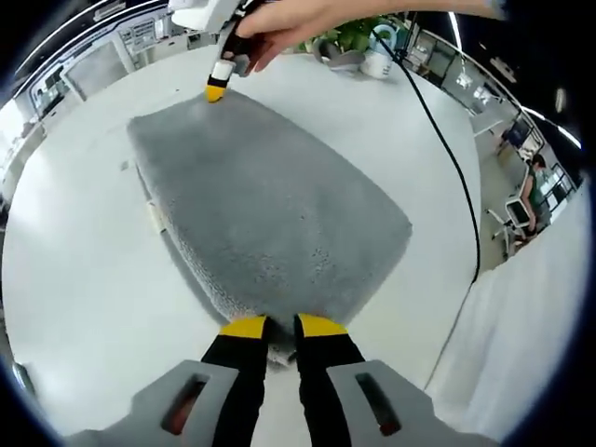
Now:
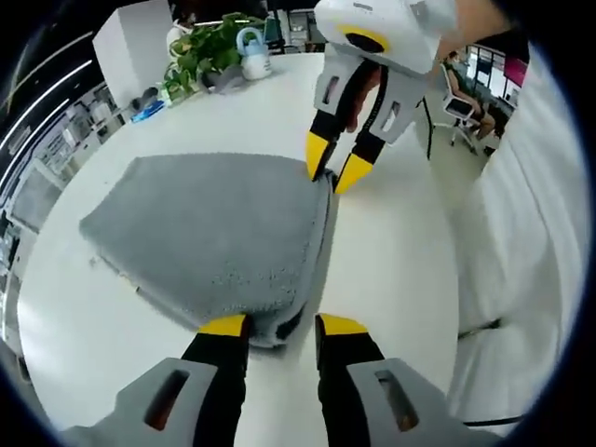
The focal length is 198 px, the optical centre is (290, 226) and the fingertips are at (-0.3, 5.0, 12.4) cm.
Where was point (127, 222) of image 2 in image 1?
[182, 149]
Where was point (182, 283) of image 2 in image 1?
[215, 251]
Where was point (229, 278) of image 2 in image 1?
[266, 271]
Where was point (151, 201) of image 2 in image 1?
[219, 142]
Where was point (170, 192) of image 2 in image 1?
[245, 145]
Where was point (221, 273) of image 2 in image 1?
[257, 258]
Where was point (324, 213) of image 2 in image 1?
[388, 258]
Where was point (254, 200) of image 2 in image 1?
[329, 210]
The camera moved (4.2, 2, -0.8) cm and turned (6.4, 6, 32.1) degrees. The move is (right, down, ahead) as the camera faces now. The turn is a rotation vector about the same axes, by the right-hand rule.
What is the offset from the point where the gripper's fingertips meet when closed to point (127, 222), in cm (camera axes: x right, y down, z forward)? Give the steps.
In image 1: (182, 149)
Lens distortion: large, but it has little effect on this depth
Corrected for the turn = (182, 149) rotated by (-6.4, -6, -32.1) degrees = (136, 245)
Disparity in y = 245 − 222 = 23 px
Pixels from centre = 245 − 226 = 19 px
Depth = (focal length × move down − pixels from centre × move ahead) / disparity = (198 × 2 − 19 × (-0.8)) / 23 = (396 − (-15.2)) / 23 = 411.2 / 23 = 17.9 cm
Right of the camera ≈ -19.9 cm
Down from the camera ≈ -0.5 cm
From the fingertips = (right, down, depth) − fingertips = (-19.9, -0.5, 17.9) − (-0.3, 5.0, 12.4) = (-19.6, -5.5, 5.5) cm
Between the fingers? no
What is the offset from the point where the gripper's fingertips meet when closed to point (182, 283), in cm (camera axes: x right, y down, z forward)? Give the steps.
In image 1: (215, 251)
Lens distortion: too large to triangulate
Estimated depth ≈ 13.3 cm
Right of the camera ≈ -8.5 cm
Down from the camera ≈ 4.5 cm
From the fingertips = (right, down, depth) − fingertips = (-8.5, 4.5, 13.3) − (-0.3, 5.0, 12.4) = (-8.2, -0.5, 0.9) cm
Between the fingers? no
